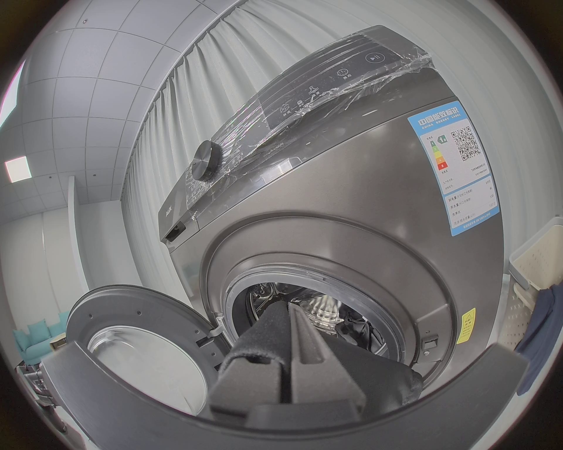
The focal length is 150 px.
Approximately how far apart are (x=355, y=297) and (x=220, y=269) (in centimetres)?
22.1

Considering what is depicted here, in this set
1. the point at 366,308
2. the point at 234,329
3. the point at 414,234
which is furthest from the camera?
the point at 234,329

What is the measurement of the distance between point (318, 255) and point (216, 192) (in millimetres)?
156

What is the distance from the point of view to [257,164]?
0.162 meters

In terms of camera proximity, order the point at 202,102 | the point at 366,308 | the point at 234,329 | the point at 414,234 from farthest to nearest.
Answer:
the point at 202,102, the point at 234,329, the point at 366,308, the point at 414,234

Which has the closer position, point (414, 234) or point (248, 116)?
point (414, 234)

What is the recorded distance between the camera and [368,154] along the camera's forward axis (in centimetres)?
11.2

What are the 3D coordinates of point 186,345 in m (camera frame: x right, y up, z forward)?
(-0.202, -0.255, 0.234)

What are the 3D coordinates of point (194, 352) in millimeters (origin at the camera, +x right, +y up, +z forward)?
(-188, -275, 236)

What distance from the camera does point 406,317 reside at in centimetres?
12.4

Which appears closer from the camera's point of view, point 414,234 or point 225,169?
point 414,234

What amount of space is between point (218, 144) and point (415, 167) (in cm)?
23.0

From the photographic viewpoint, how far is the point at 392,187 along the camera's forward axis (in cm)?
10.9

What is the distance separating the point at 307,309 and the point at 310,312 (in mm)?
17

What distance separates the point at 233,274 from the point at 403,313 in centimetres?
24.3

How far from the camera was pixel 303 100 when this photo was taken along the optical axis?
12.0cm

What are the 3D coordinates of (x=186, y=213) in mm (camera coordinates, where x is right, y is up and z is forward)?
(-167, 20, 239)

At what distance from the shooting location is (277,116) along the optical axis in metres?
0.136

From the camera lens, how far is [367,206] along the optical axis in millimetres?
123

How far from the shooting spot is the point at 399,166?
0.337 feet

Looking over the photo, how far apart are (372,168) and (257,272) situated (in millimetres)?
183

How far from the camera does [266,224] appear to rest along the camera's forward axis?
0.611 feet

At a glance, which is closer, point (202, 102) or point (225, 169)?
point (225, 169)
